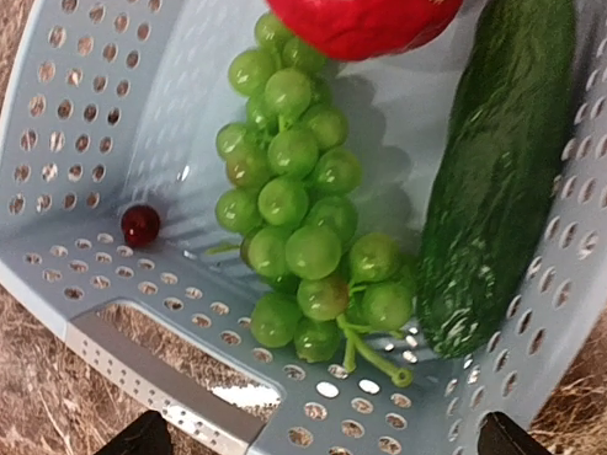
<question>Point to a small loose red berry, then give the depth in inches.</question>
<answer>140,224, 7.9 inches</answer>
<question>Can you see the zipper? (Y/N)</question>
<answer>N</answer>
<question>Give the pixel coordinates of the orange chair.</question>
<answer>not visible</answer>
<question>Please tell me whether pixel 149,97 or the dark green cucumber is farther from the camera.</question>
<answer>pixel 149,97</answer>
